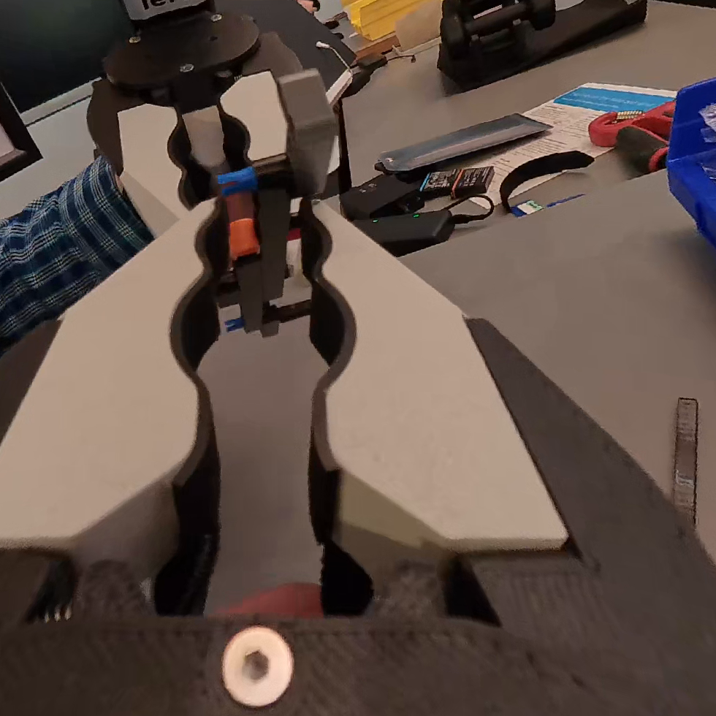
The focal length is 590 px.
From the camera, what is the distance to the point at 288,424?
17.86 inches

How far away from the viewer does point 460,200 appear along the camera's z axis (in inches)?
26.54

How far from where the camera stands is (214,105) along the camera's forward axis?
0.247m

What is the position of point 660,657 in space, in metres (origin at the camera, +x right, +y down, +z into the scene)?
(0.026, 0.026, 0.065)

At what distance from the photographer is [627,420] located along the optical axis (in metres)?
0.364

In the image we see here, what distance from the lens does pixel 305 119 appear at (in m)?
0.111

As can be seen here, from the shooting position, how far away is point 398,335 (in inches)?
3.70

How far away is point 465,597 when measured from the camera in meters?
0.070

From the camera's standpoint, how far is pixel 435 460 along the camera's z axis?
3.05 inches

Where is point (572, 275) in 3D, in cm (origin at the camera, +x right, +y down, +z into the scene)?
(16.0, -7.1, 48.3)

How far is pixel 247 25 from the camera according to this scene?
246mm
